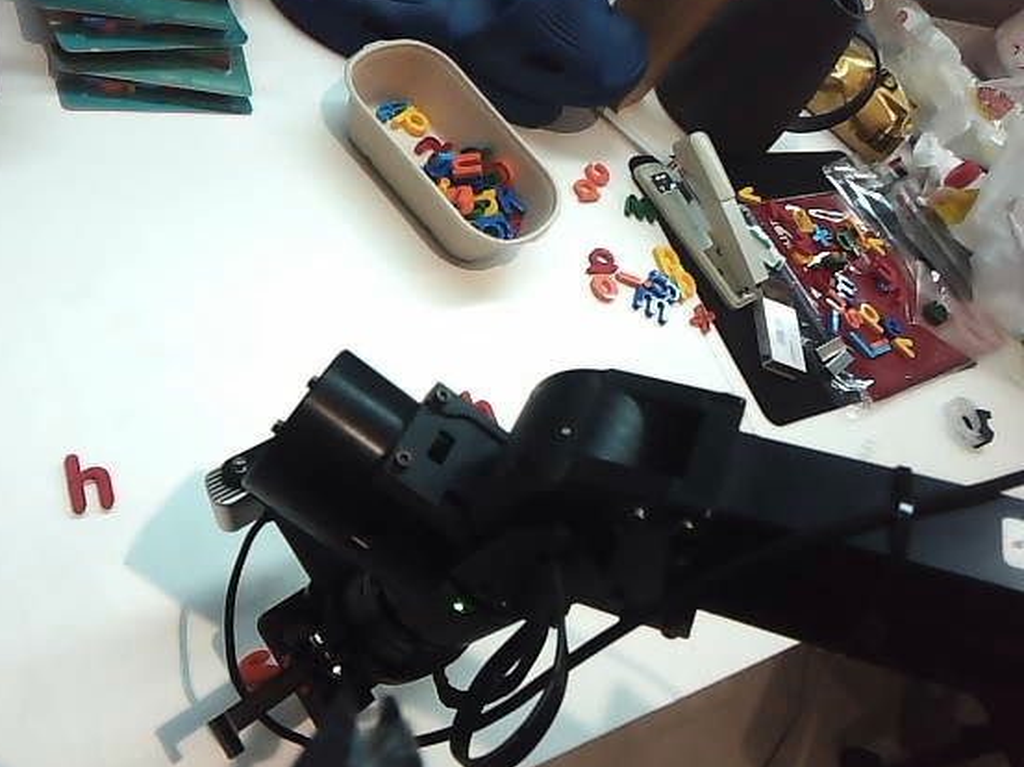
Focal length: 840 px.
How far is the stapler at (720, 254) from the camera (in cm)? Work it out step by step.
Actual size: about 13.6 cm
Edges: (678, 171), (746, 305)
Size in pixels = sqrt((746 - 678)^2 + (305 - 171)^2) = 150 px
Distance = focal length * actual size / size in pixels = 840 * 13.6 / 150 = 76.2 cm
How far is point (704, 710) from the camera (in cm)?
137.5
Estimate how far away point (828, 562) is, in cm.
21.8
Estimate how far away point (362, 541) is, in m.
0.28
